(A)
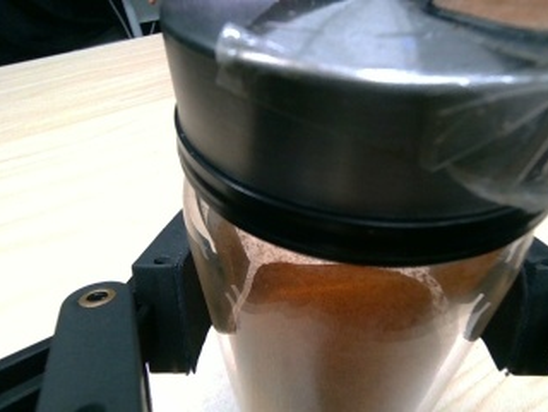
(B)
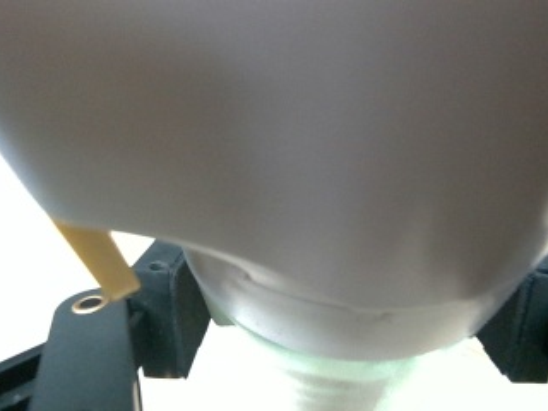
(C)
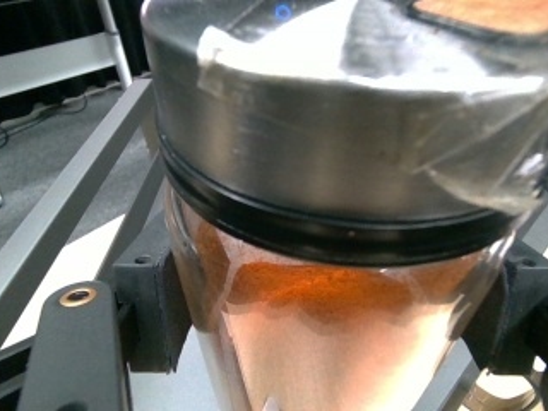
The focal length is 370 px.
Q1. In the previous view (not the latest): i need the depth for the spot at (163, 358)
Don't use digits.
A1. Seventy-four millimetres.

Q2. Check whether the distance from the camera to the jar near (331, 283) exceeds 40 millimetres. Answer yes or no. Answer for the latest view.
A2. Yes.

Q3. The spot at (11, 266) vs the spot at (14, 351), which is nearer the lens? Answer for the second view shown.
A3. The spot at (14, 351).

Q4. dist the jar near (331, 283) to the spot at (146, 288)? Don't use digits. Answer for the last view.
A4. Thirty-eight millimetres.

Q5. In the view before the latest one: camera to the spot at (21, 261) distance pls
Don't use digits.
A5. Two hundred fifty-three millimetres.

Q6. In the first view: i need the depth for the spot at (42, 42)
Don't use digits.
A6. One thousand six hundred eighty-three millimetres.

